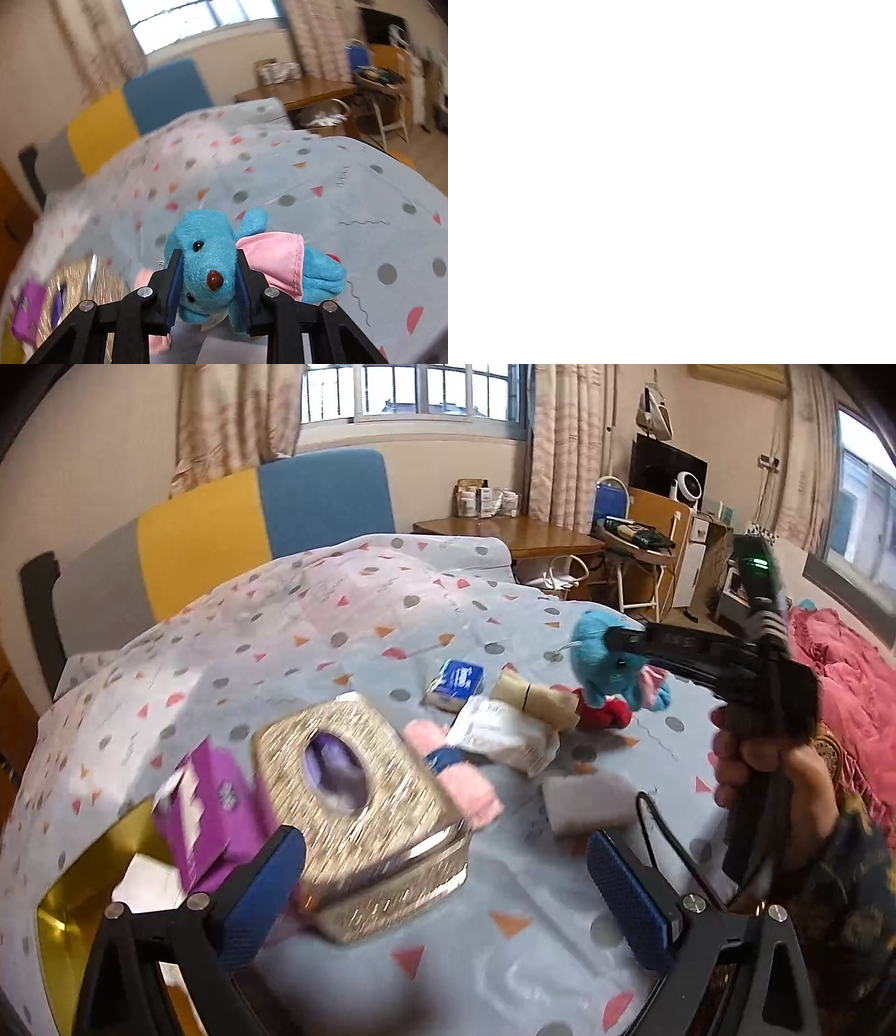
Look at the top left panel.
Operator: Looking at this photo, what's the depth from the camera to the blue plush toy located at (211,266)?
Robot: 9.4 cm.
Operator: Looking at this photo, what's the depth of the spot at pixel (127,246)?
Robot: 36.2 cm.
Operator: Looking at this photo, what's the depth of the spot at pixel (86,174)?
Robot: 87.1 cm.
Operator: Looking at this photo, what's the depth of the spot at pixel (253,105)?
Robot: 69.9 cm.
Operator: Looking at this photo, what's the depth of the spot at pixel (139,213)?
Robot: 46.2 cm.
